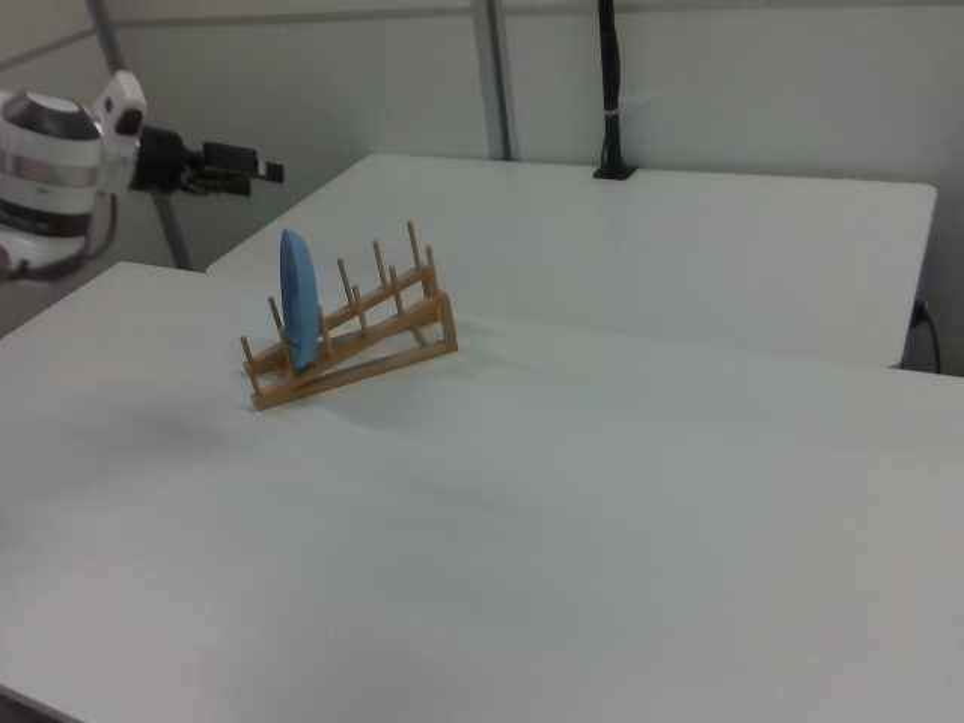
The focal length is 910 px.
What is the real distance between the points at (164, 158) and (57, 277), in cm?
19.1
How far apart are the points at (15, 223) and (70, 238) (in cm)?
5.0
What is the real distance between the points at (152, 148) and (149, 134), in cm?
1.7
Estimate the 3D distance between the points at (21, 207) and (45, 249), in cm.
4.4
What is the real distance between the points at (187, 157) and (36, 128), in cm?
20.1
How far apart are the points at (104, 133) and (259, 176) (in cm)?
17.8
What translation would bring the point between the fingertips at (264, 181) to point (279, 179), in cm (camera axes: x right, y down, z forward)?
2.8, 0.6, -4.2
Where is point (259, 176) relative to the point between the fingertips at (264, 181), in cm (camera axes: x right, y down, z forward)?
0.8, 0.6, -5.7
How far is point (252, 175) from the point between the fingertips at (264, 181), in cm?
7.1
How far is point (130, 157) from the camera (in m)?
0.99
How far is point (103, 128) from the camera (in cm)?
96.8
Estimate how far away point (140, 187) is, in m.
1.03
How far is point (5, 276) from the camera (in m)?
0.83
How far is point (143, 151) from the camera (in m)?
1.01
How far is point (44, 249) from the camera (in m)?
0.88
